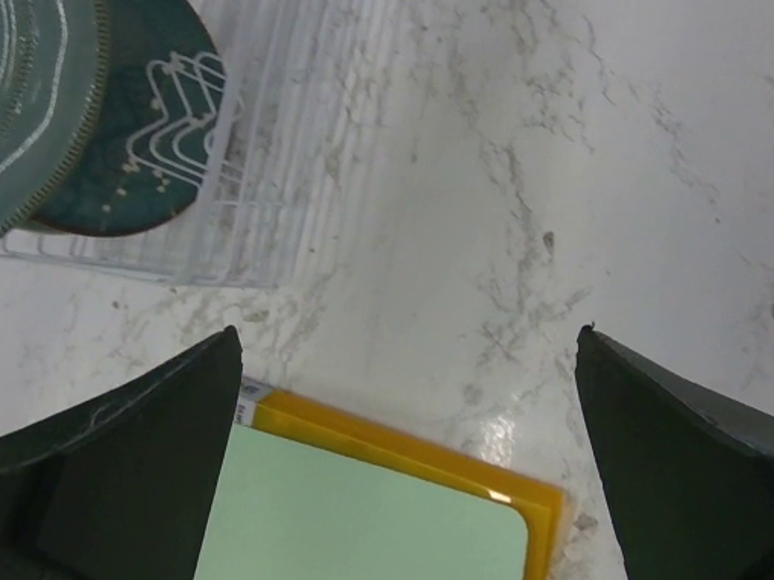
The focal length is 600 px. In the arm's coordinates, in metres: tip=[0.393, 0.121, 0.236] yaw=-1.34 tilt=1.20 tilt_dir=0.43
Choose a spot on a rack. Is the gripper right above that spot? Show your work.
Rack: pixel (311, 79)
Spot straight below the gripper: (594, 395)
Gap right in the picture ≈ -0.206 m
Gap up in the picture ≈ 0.267 m
Picture right, in the arm's axes = (cos(yaw), sin(yaw)) = (cos(-1.34), sin(-1.34)) = (0.229, -0.973)
Picture up, in the arm's axes = (-sin(yaw), cos(yaw)) = (0.973, 0.229)
Move = gap right × picture right + gap up × picture up = -0.206 × (0.229, -0.973) + 0.267 × (0.973, 0.229) = (0.213, 0.262) m
New position = tip + move = (0.393, 0.121) + (0.213, 0.262) = (0.606, 0.383) m
Length of the move = √(0.213² + 0.262²) = 0.338 m
Lined up (within 0.02 m)? 0.338 ≥ 0.02, so no
